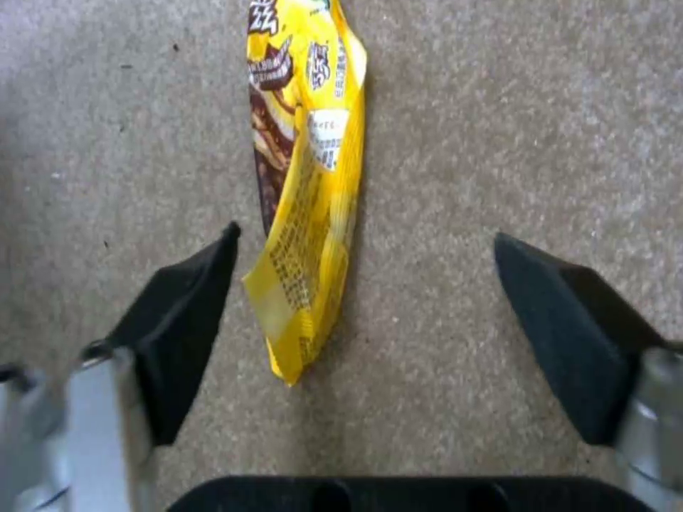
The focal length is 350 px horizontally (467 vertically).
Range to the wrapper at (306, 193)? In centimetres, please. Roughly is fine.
Around 14 cm
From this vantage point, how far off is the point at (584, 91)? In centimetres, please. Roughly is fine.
Around 18 cm
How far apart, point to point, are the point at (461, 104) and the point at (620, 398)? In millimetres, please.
Around 140 mm
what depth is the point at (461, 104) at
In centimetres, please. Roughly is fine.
Around 19 cm
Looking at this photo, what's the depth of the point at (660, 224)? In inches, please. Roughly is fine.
Around 6 in
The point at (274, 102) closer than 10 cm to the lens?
No
